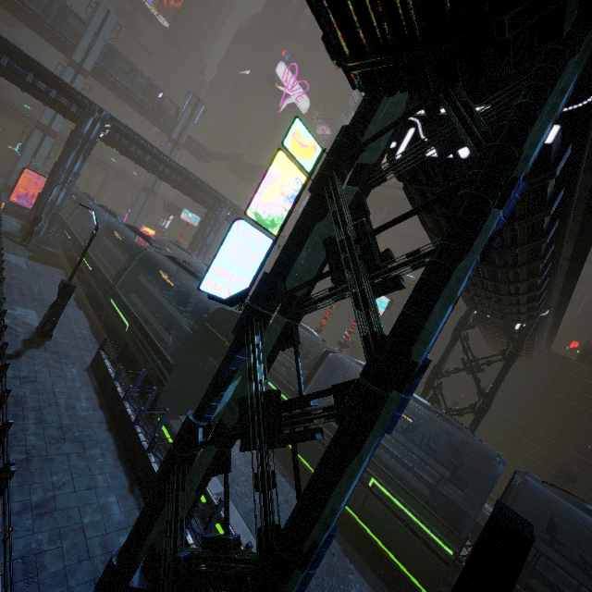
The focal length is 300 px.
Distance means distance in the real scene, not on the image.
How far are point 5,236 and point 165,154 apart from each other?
14.2 m

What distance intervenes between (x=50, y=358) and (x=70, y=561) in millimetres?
7901

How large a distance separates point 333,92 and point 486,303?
79.5 metres

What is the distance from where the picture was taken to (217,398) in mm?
5504

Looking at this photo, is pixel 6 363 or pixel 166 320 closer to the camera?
pixel 6 363

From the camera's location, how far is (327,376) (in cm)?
1573

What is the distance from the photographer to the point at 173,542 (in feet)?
16.3

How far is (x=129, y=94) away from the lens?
1727 inches

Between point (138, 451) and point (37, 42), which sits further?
point (37, 42)

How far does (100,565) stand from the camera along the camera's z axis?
19.3ft

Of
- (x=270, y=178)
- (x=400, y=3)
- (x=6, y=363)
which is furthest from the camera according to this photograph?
(x=6, y=363)

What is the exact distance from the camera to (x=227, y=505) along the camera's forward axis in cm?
579

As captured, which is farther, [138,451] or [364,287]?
[138,451]

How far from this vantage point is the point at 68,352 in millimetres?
12148

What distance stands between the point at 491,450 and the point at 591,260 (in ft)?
81.5

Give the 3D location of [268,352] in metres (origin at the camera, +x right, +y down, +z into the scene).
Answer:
(-0.55, 1.15, 5.96)

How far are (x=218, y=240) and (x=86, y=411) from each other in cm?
4970

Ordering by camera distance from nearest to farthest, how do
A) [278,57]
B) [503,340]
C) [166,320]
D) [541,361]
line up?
[166,320]
[503,340]
[541,361]
[278,57]

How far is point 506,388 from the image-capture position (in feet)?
80.2

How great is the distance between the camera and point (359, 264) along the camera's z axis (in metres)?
4.36

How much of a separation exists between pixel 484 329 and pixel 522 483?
1329cm

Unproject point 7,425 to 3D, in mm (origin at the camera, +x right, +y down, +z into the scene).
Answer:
(-6160, 2759, 6328)

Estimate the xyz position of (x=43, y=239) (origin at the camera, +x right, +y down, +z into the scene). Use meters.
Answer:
(-20.61, -4.65, 24.20)
